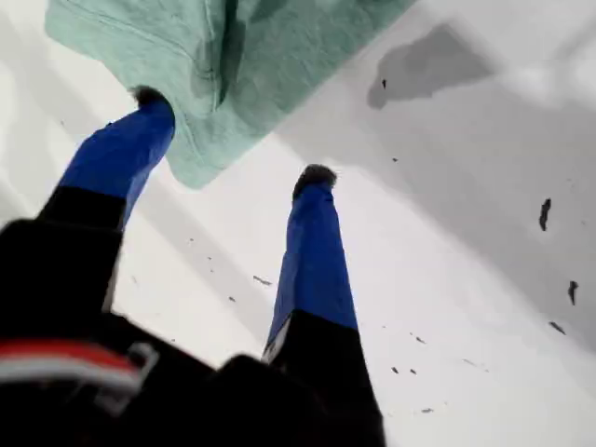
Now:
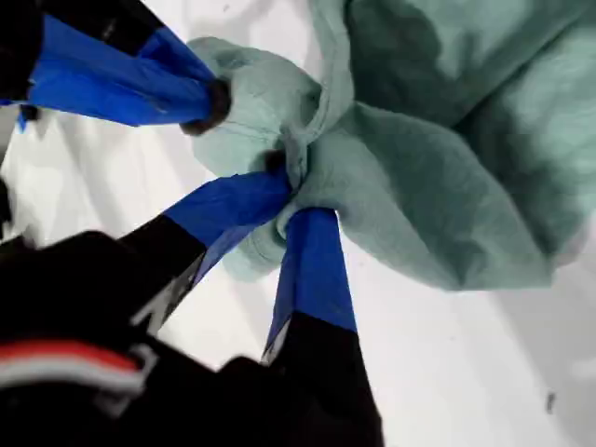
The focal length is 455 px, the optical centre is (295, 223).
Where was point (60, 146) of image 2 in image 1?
out of view
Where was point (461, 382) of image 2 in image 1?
[406, 224]
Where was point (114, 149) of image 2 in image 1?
out of view
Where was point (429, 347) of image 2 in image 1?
[357, 189]
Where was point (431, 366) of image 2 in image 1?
[364, 214]
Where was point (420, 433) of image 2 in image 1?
[369, 298]
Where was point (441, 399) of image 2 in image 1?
[386, 252]
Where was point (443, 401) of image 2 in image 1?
[389, 255]
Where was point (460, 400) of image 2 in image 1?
[409, 248]
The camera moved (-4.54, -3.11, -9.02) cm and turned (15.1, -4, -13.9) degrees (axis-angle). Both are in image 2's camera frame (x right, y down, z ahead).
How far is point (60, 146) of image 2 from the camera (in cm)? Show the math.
Match in image 1: out of view, so can't triangulate
Depth ≈ 59.2 cm
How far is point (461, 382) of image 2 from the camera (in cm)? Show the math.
Match in image 1: (406, 224)
Lens distortion: small
Without the rotation = (406, 224) rotated by (-15.1, 4, 13.9) degrees = (427, 380)
Disparity in x = 427 - 461 = -34 px
Pixels from centre = 427 - 295 = 132 px
Depth = (focal length · move right - pixels from centre · move ahead) / disparity = (455 · (-4.54) - 132 · (-9.02)) / (-34) = (-2065.7 - (-1190.64)) / (-34) = -875.06 / (-34) = 25.7 cm
